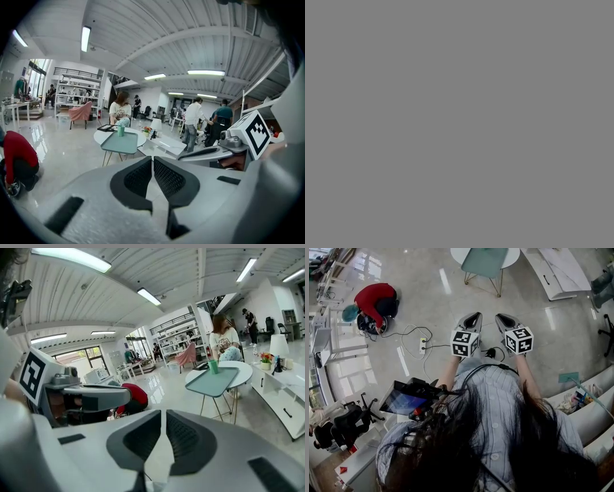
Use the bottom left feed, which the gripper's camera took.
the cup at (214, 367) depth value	0.50 m.
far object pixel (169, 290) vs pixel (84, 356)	Pixel (84, 356).
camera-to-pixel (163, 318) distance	4.82 m.
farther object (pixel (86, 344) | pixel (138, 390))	Pixel (86, 344).
